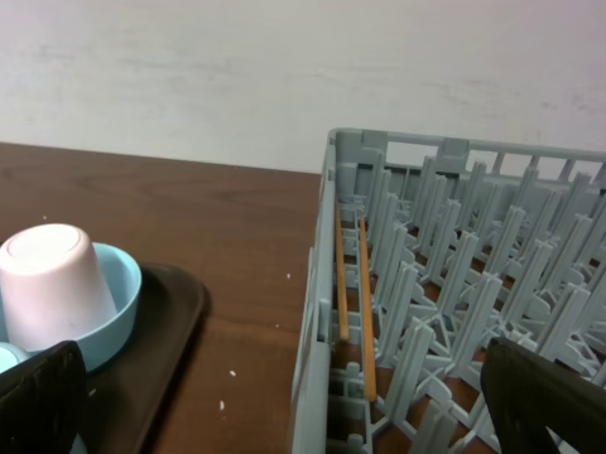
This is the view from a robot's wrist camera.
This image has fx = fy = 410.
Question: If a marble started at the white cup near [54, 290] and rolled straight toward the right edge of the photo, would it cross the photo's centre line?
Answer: Yes.

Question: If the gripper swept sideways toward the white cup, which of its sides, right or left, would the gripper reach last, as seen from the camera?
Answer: Left.

